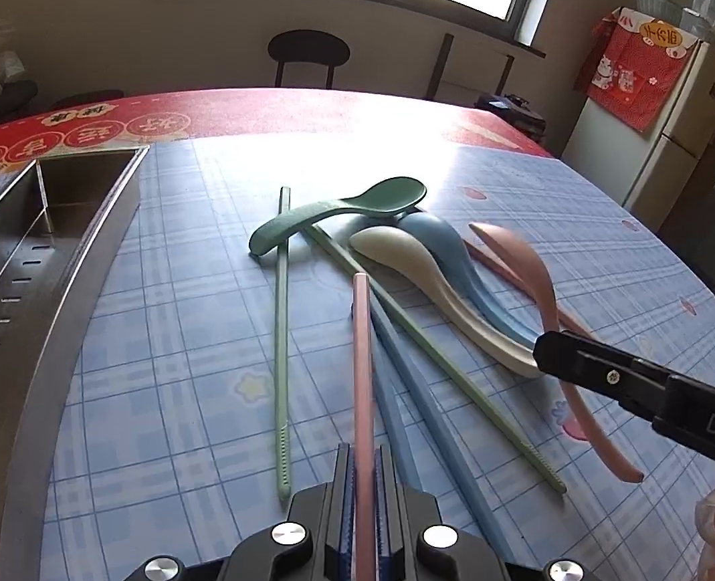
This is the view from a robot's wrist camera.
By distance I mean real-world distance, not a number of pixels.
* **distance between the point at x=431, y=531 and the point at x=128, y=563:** 105 mm.
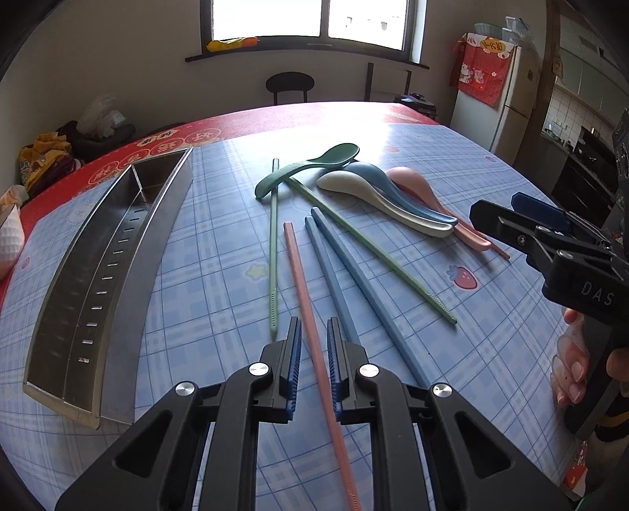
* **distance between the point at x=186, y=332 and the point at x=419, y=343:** 149 mm.
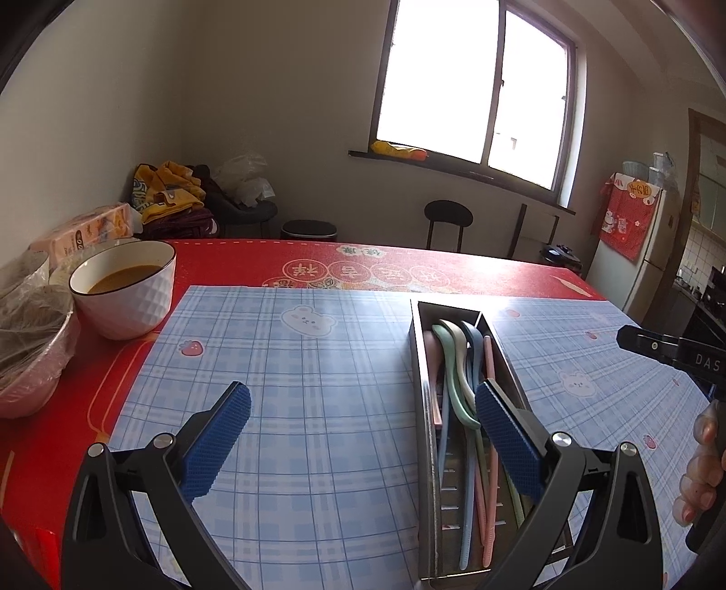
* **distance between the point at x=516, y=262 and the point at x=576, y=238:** 1483 mm.
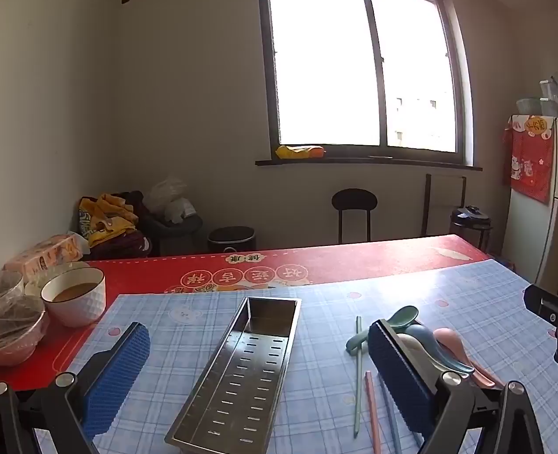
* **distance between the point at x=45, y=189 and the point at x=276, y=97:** 1217 mm.
